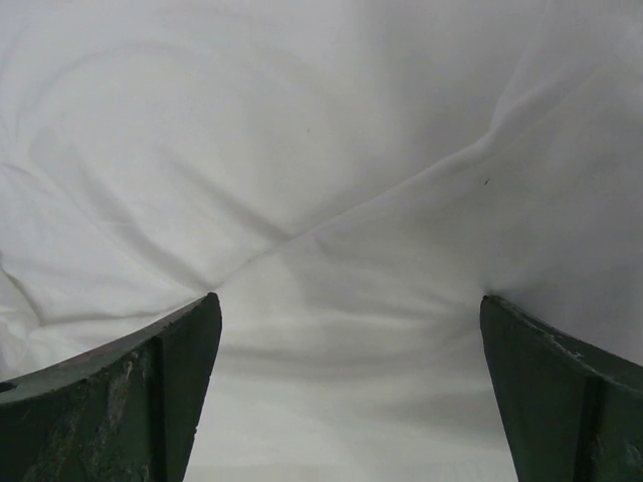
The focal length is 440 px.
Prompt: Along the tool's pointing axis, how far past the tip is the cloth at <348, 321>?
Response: 12 mm.

